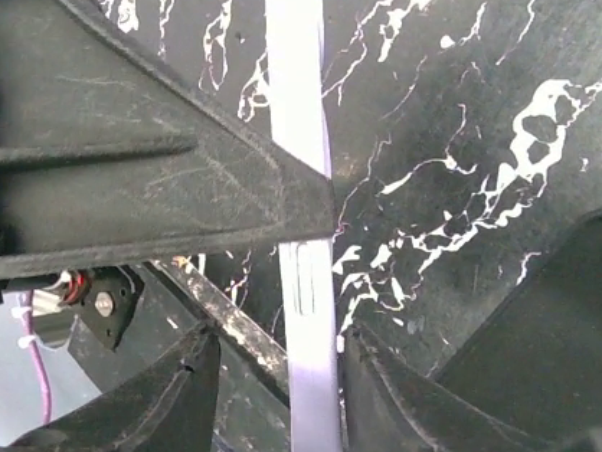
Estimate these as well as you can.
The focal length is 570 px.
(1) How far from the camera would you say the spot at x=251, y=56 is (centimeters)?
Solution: 34.8 cm.
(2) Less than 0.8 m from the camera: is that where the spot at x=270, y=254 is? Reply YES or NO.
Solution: YES.
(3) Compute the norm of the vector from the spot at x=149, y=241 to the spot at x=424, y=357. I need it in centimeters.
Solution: 20.7 cm.
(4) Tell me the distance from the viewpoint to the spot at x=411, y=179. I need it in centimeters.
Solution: 29.1 cm.
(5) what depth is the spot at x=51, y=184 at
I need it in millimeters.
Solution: 118 mm.
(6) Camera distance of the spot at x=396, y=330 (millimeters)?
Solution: 300 mm.
